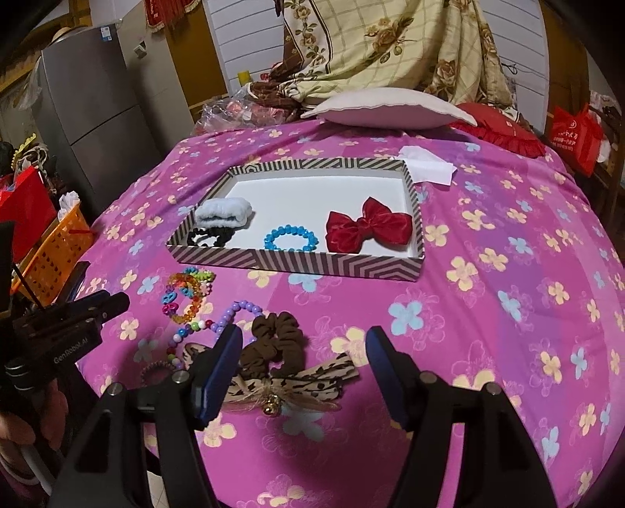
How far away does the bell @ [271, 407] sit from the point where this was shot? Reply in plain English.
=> 17 centimeters or so.
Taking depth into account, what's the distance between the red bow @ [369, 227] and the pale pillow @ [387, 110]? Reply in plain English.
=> Around 38 centimeters, point to point.
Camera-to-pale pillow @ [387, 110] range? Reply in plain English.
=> It's roughly 44 centimeters from the lens.
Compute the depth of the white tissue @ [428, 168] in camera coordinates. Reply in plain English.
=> I'd say 35 centimeters.
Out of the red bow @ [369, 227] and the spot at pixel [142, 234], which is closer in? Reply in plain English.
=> That would be the red bow @ [369, 227].
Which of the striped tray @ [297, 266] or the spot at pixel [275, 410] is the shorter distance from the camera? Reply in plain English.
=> I'd say the spot at pixel [275, 410].
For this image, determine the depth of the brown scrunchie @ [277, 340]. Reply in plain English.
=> It's about 20 centimeters away.
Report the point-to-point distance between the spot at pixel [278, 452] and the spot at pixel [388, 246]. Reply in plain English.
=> Roughly 25 centimeters.
